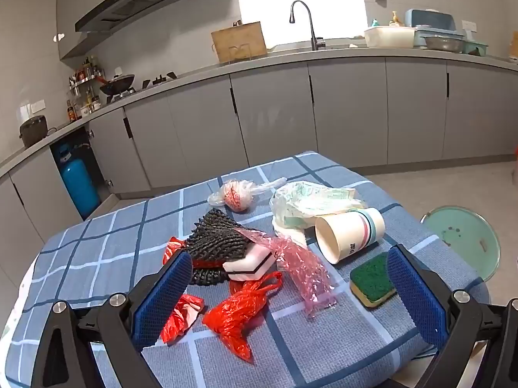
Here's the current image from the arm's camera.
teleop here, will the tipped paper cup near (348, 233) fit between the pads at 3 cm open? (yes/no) No.
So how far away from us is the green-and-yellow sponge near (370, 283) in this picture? That's 24.8 cm.
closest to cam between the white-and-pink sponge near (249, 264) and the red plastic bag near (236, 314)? The closer one is the red plastic bag.
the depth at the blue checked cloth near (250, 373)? Somewhere near 19.1 cm.
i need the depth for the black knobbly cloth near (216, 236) Its depth is about 32.2 cm.
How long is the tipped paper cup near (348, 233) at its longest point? Somewhere around 10.1 cm.
